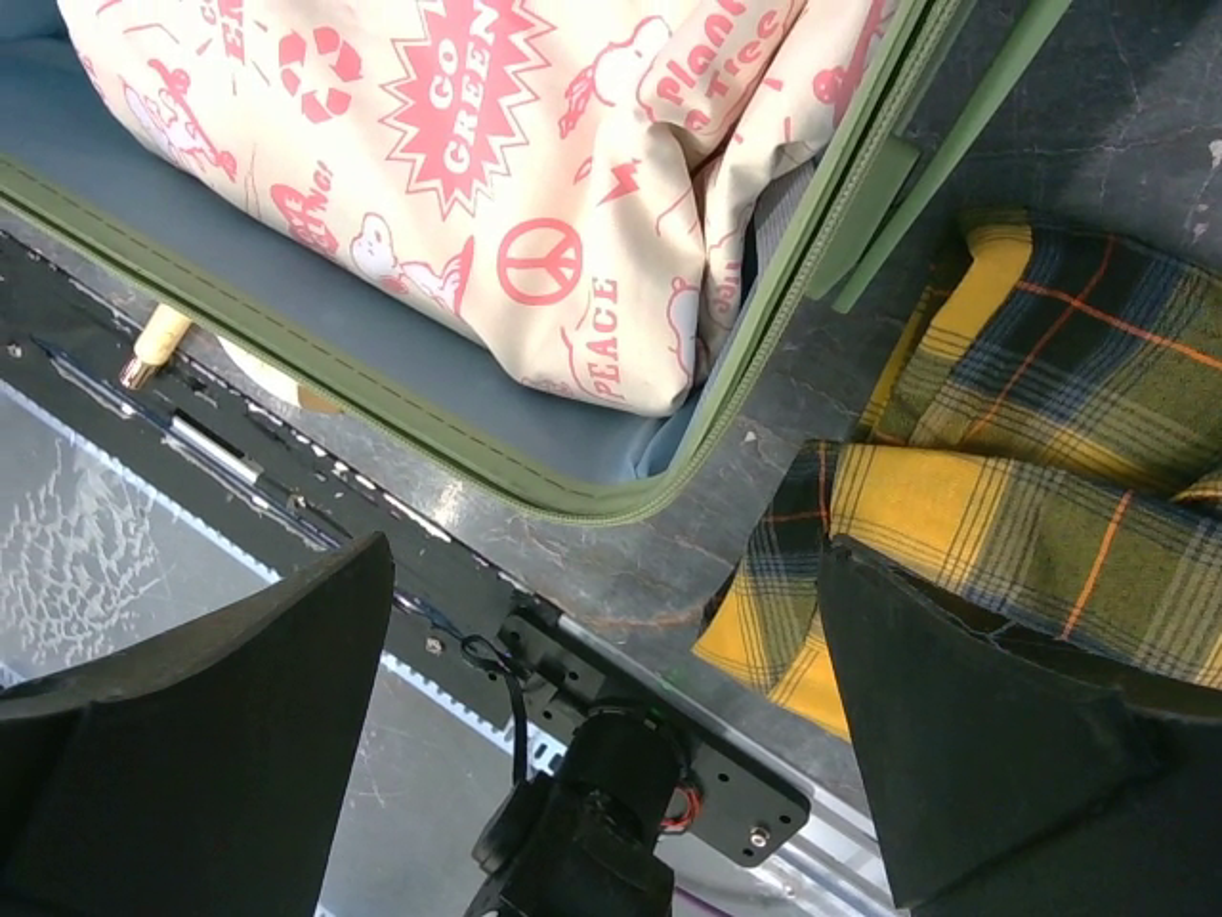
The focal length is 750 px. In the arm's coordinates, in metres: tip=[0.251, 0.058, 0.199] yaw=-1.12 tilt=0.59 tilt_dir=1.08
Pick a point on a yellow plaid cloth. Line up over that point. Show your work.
Yellow plaid cloth: at (1033, 472)
Where the gripper would land: (695, 424)
Offset right in the picture ≈ 0.102 m
Offset up in the picture ≈ -0.034 m
Picture right, in the arm's axes = (cos(yaw), sin(yaw)) = (cos(-1.12), sin(-1.12)) = (0.436, -0.900)
Picture up, in the arm's axes = (-sin(yaw), cos(yaw)) = (0.900, 0.436)
Move = offset right × picture right + offset up × picture up = 0.102 × (0.436, -0.900) + (-0.034) × (0.900, 0.436) = (0.014, -0.107) m
New position = tip + move = (0.251, 0.058) + (0.014, -0.107) = (0.265, -0.049) m
Distance to move = √(0.014² + (-0.107)²) = 0.108 m
Lined up before the move (within 0.02 m)? 0.108 ≥ 0.02, so no
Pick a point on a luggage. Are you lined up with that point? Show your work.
Luggage: at (566, 459)
Where the gripper would land: (695, 424)
Offset right in the picture ≈ -0.052 m
Offset up in the picture ≈ -0.028 m
Picture right, in the arm's axes = (cos(yaw), sin(yaw)) = (cos(-1.12), sin(-1.12)) = (0.436, -0.900)
Picture up, in the arm's axes = (-sin(yaw), cos(yaw)) = (0.900, 0.436)
Move = offset right × picture right + offset up × picture up = -0.052 × (0.436, -0.900) + (-0.028) × (0.900, 0.436) = (-0.048, 0.035) m
New position = tip + move = (0.251, 0.058) + (-0.048, 0.035) = (0.203, 0.093) m
Distance to move = √((-0.048)² + 0.035²) = 0.059 m
Lined up (within 0.02 m)? 0.059 ≥ 0.02, so no
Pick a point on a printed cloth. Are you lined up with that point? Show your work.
Printed cloth: at (541, 170)
Where the gripper would land: (695, 424)
Offset right in the picture ≈ -0.066 m
Offset up in the picture ≈ 0.064 m
Picture right, in the arm's axes = (cos(yaw), sin(yaw)) = (cos(-1.12), sin(-1.12)) = (0.436, -0.900)
Picture up, in the arm's axes = (-sin(yaw), cos(yaw)) = (0.900, 0.436)
Move = offset right × picture right + offset up × picture up = -0.066 × (0.436, -0.900) + 0.064 × (0.900, 0.436) = (0.029, 0.087) m
New position = tip + move = (0.251, 0.058) + (0.029, 0.087) = (0.280, 0.145) m
Distance to move = √(0.029² + 0.087²) = 0.092 m
Lined up (within 0.02 m)? 0.092 ≥ 0.02, so no
